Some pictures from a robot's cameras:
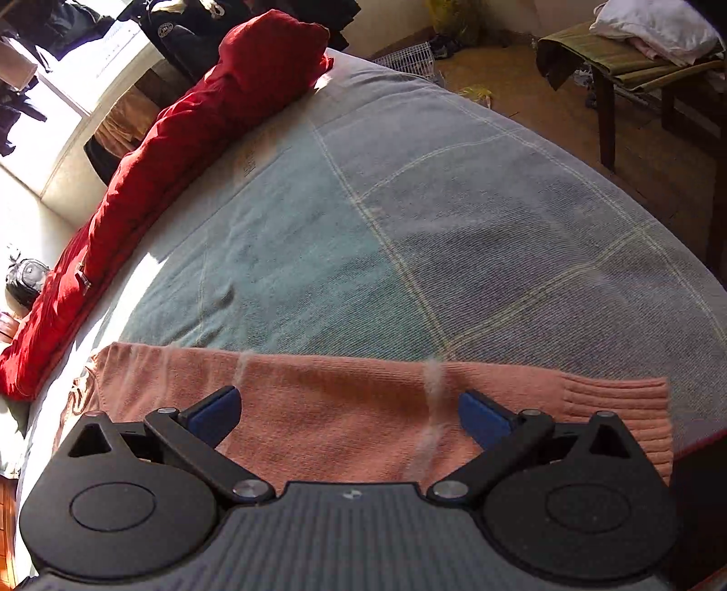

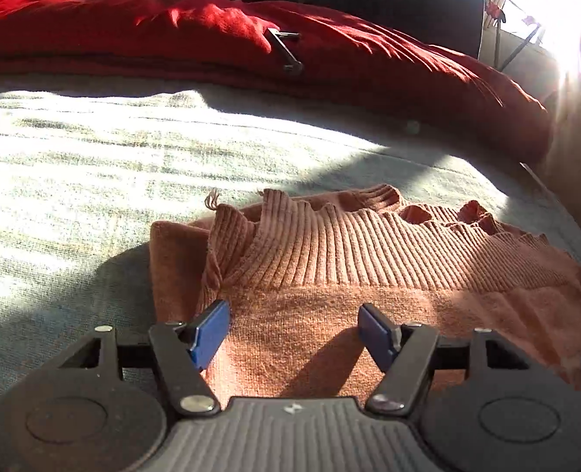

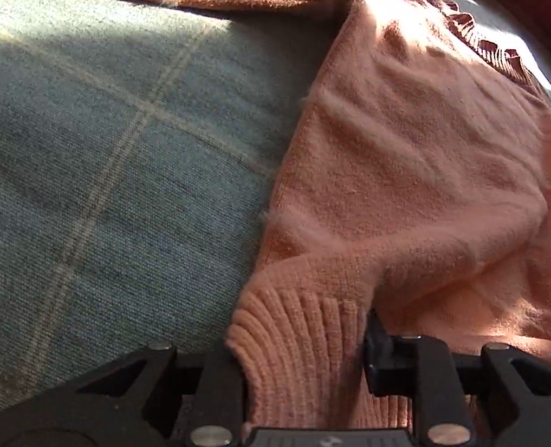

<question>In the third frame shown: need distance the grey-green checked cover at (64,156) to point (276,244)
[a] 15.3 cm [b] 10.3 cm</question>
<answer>b</answer>
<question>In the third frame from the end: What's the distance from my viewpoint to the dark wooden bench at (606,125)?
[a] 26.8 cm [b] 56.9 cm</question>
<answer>b</answer>
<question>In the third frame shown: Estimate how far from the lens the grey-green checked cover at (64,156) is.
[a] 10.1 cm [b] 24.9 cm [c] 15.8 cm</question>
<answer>c</answer>
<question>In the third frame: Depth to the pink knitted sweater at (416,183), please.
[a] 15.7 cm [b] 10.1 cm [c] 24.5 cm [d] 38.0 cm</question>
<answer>c</answer>
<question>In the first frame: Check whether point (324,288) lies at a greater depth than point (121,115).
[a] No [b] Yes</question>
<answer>a</answer>
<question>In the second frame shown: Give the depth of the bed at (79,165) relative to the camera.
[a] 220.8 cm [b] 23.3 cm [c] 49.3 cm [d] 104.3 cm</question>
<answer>b</answer>
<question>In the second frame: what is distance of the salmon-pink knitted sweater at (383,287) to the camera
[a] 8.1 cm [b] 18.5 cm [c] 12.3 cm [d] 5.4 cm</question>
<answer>b</answer>
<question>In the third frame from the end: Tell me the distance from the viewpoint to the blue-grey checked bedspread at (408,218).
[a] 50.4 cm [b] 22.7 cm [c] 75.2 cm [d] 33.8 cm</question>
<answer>b</answer>
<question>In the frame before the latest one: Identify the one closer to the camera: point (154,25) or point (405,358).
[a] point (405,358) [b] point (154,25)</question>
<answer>a</answer>
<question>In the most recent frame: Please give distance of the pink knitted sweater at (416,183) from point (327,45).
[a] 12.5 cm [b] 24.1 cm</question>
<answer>a</answer>
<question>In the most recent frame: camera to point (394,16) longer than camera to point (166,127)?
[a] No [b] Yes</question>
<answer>b</answer>
